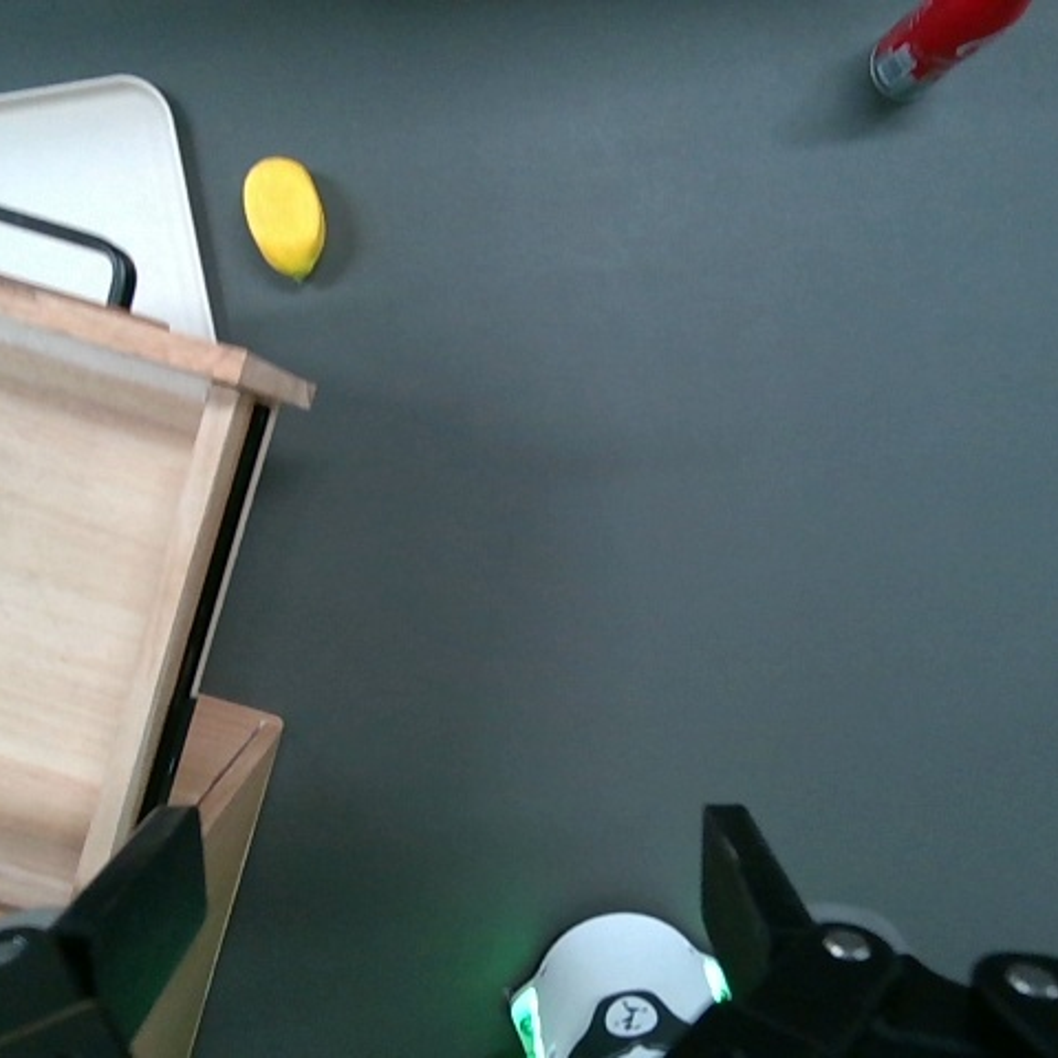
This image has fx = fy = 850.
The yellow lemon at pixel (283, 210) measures 54 millimeters across.
